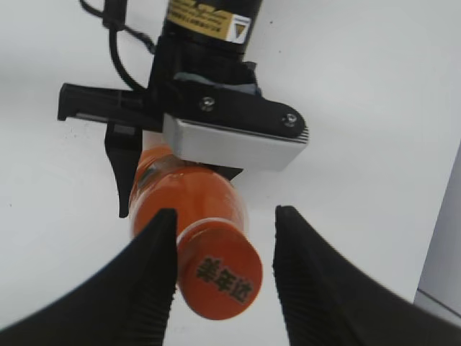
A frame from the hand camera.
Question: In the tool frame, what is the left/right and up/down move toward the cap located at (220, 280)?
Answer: Left by 0.3 centimetres; down by 1.4 centimetres.

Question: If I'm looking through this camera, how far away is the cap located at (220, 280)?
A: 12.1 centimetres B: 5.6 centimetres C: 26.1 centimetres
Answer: A: 12.1 centimetres

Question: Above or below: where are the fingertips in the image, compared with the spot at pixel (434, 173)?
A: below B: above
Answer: A: below

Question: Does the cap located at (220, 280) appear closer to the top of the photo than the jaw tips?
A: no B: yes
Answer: A: no

